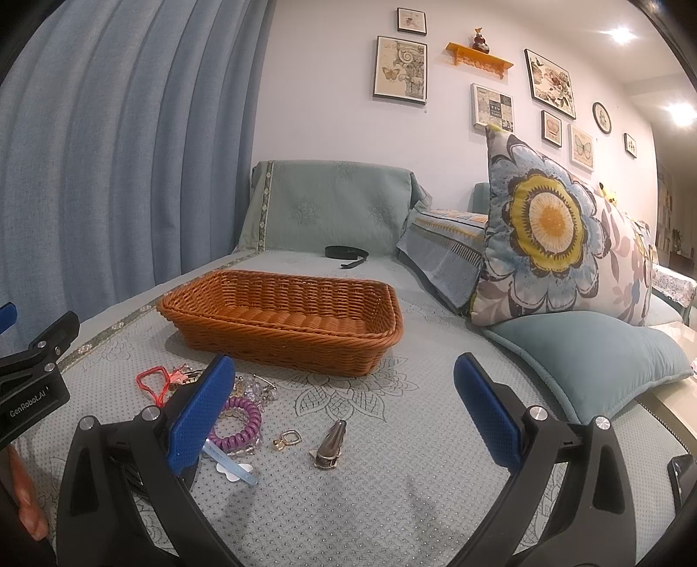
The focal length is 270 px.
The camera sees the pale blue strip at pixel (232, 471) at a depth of 14.2 centimeters.
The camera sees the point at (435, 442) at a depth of 18.9 centimeters.
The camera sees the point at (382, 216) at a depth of 119.8 centimeters.
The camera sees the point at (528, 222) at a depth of 36.1 centimeters.
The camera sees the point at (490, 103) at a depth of 116.8 centimeters.
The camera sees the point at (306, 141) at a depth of 128.2 centimeters.
